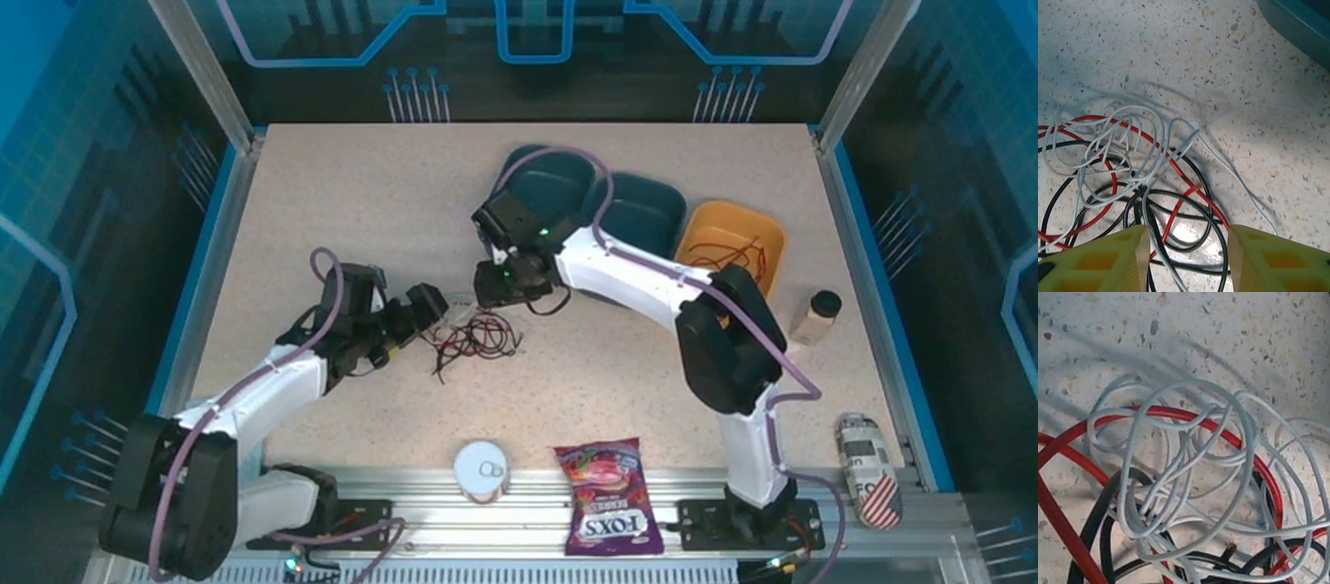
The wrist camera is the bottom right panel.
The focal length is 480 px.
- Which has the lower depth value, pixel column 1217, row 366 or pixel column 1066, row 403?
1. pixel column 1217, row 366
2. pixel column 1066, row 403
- 2
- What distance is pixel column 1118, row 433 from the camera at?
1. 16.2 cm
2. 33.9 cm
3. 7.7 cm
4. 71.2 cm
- 1
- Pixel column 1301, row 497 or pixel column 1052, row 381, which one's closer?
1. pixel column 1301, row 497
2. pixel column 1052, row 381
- 2
